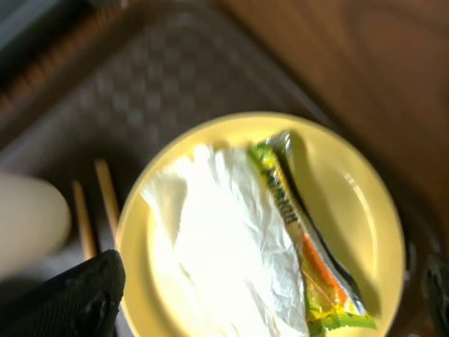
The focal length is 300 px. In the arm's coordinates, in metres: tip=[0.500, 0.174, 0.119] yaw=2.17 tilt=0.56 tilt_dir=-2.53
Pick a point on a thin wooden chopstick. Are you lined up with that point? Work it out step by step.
Thin wooden chopstick: pixel (86, 234)
Where the gripper would land: (270, 242)
Offset right in the picture ≈ -0.132 m
Offset up in the picture ≈ 0.002 m
Picture right, in the arm's axes = (cos(yaw), sin(yaw)) = (cos(2.17), sin(2.17)) = (-0.564, 0.826)
Picture up, in the arm's axes = (-sin(yaw), cos(yaw)) = (-0.826, -0.564)
Move = offset right · picture right + offset up · picture up = -0.132 · (-0.564, 0.826) + 0.002 · (-0.826, -0.564) = (0.073, -0.110) m
Target = tip + move = (0.500, 0.174) + (0.073, -0.110) = (0.573, 0.064) m
Length of the move = √(0.073² + (-0.110)²) = 0.132 m
Lined up (within 0.02 m)? 0.132 ≥ 0.02, so no
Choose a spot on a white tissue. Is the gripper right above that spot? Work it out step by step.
White tissue: pixel (209, 197)
Where the gripper would land: (270, 242)
Offset right in the picture ≈ -0.042 m
Offset up in the picture ≈ 0.029 m
Picture right, in the arm's axes = (cos(yaw), sin(yaw)) = (cos(2.17), sin(2.17)) = (-0.564, 0.826)
Picture up, in the arm's axes = (-sin(yaw), cos(yaw)) = (-0.826, -0.564)
Move = offset right · picture right + offset up · picture up = -0.042 · (-0.564, 0.826) + 0.029 · (-0.826, -0.564) = (0.000, -0.051) m
Target = tip + move = (0.500, 0.174) + (0.000, -0.051) = (0.500, 0.123) m
Length of the move = √(0.000² + (-0.051)²) = 0.051 m
Lined up (within 0.02 m)? 0.051 ≥ 0.02, so no
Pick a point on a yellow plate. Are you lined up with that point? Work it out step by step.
Yellow plate: pixel (341, 188)
Where the gripper would land: (270, 242)
Offset right in the picture ≈ 0.050 m
Offset up in the picture ≈ 0.036 m
Picture right, in the arm's axes = (cos(yaw), sin(yaw)) = (cos(2.17), sin(2.17)) = (-0.564, 0.826)
Picture up, in the arm's axes = (-sin(yaw), cos(yaw)) = (-0.826, -0.564)
Move = offset right · picture right + offset up · picture up = 0.050 · (-0.564, 0.826) + 0.036 · (-0.826, -0.564) = (-0.058, 0.021) m
Target = tip + move = (0.500, 0.174) + (-0.058, 0.021) = (0.442, 0.195) m
Length of the move = √((-0.058)² + 0.021²) = 0.062 m
Lined up (within 0.02 m)? 0.062 ≥ 0.02, so no
